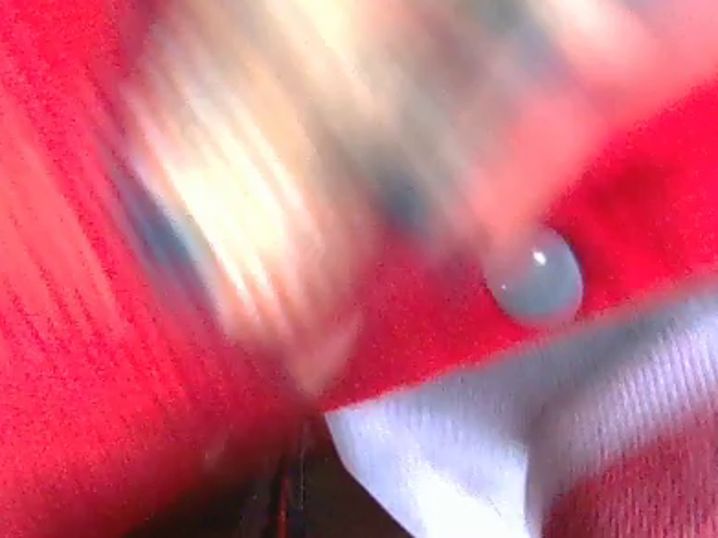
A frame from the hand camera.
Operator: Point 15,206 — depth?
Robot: 0.13 m.
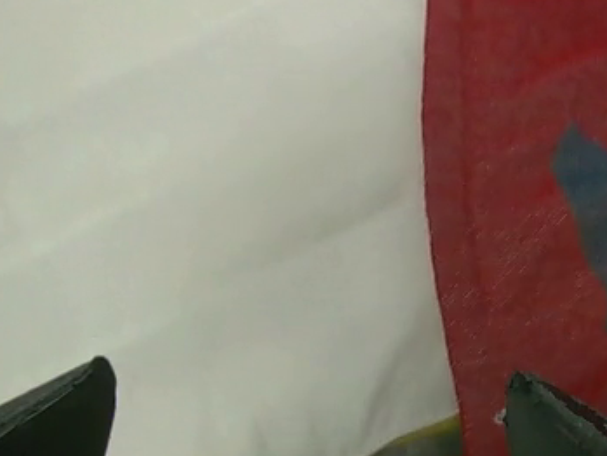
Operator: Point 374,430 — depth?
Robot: 0.30 m.
